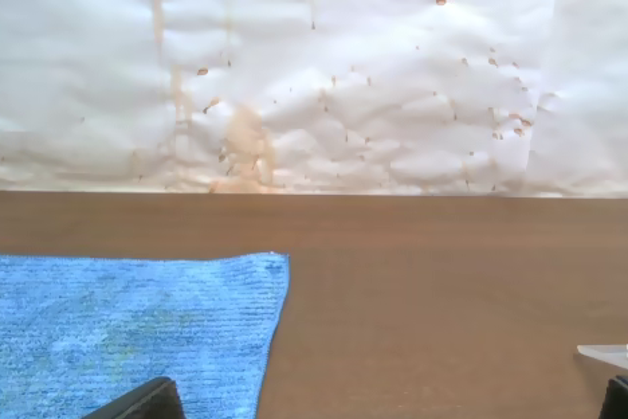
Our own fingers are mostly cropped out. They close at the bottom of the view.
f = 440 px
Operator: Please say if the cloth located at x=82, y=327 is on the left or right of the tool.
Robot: left
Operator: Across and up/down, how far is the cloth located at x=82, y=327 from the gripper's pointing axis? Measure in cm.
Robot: 25.2 to the left, 14.0 down
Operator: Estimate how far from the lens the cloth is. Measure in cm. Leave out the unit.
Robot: 34.6
